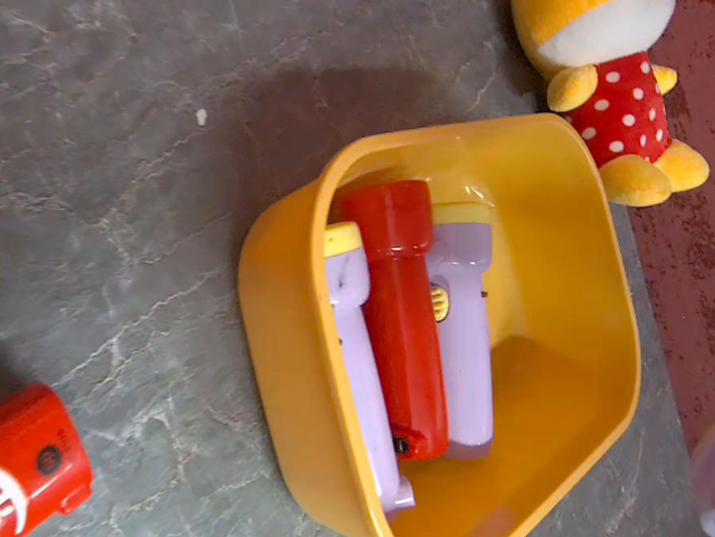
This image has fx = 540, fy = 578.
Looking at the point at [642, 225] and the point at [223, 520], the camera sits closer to the point at [223, 520].
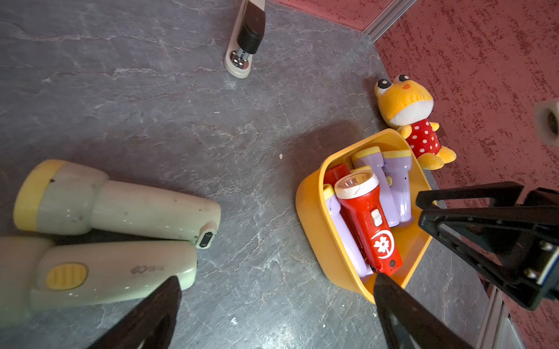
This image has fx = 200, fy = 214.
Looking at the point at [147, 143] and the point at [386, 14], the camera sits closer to the point at [147, 143].
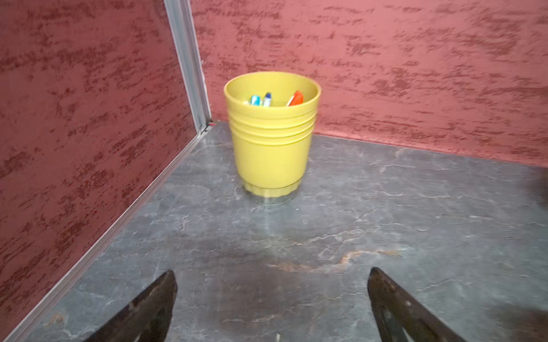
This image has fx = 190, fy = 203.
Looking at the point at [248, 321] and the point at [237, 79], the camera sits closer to the point at [248, 321].
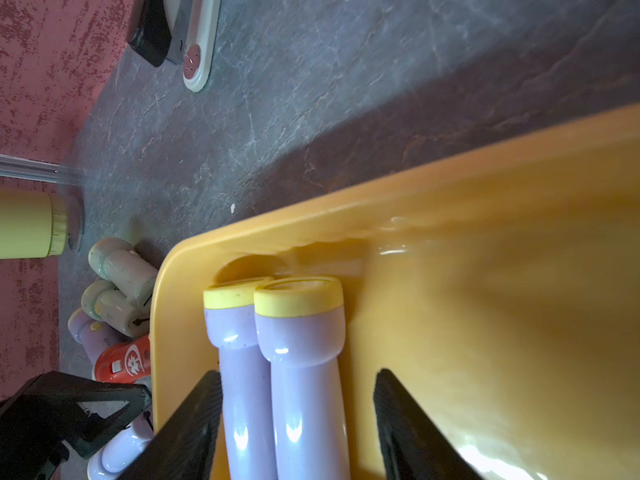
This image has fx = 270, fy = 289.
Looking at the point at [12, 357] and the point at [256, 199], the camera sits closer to the point at [256, 199].
